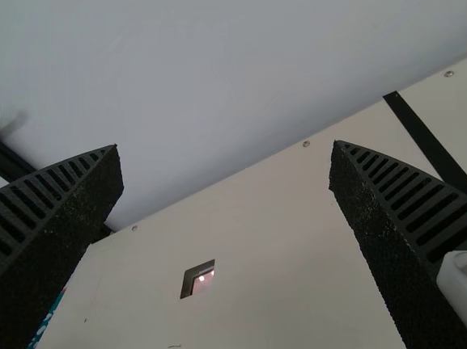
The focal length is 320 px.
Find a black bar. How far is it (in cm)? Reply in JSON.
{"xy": [442, 161], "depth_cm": 40.4}
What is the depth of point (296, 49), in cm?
57.4
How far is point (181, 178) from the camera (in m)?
0.747
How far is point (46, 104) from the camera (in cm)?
65.7
